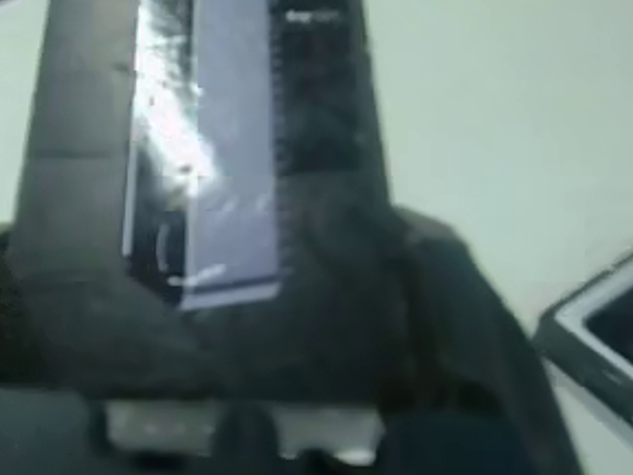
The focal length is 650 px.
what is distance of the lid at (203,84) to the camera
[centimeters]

10.7 cm or so.

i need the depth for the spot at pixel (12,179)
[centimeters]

About 40.0 cm.

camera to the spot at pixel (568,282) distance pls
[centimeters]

It's about 31.6 cm away.

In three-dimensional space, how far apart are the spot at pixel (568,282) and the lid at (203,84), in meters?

Approximately 0.250 m.

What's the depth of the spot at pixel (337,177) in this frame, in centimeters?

Around 10.1 cm.

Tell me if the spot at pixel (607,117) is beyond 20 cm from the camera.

yep

